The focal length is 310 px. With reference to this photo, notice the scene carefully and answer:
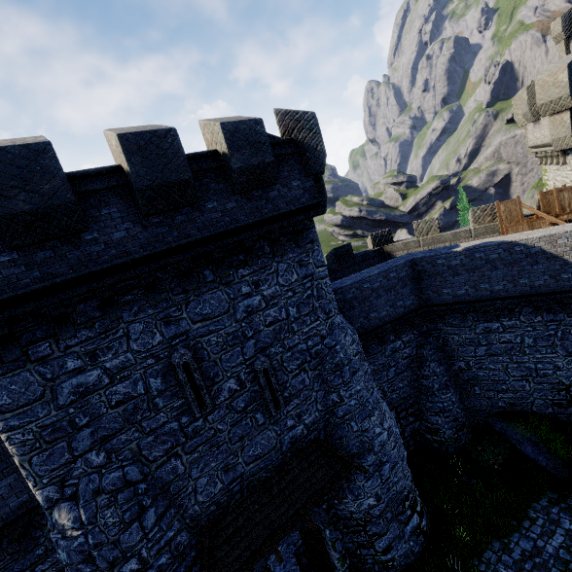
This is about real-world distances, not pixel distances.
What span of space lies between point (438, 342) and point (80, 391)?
15.8 meters

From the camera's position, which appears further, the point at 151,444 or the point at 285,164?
the point at 285,164

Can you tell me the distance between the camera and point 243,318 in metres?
9.68

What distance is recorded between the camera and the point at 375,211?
69677 mm

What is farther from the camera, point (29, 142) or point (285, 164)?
point (285, 164)

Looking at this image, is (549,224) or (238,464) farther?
(549,224)

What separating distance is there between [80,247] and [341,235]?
7053cm

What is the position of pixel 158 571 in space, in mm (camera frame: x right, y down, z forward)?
(-3230, 7210, 8077)

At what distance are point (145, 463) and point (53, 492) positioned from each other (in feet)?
6.36

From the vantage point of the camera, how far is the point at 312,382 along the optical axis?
444 inches

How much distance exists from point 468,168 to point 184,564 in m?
91.8

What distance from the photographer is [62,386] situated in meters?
7.26

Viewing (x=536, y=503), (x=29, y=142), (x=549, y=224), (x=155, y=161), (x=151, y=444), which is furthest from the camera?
(x=549, y=224)

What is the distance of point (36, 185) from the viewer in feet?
19.8

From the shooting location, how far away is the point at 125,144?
6813 mm

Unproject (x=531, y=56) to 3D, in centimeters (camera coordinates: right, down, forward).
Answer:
(6134, -5725, 7577)

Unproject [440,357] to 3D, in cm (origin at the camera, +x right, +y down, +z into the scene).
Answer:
(813, 374, 1640)

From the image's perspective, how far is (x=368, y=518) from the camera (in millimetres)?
12108

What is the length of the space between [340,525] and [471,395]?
381 inches

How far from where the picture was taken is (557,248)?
41.7ft

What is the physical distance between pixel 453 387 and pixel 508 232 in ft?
27.9

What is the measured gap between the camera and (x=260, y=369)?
995cm

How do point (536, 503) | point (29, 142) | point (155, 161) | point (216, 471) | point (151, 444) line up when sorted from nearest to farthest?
point (29, 142), point (155, 161), point (151, 444), point (216, 471), point (536, 503)
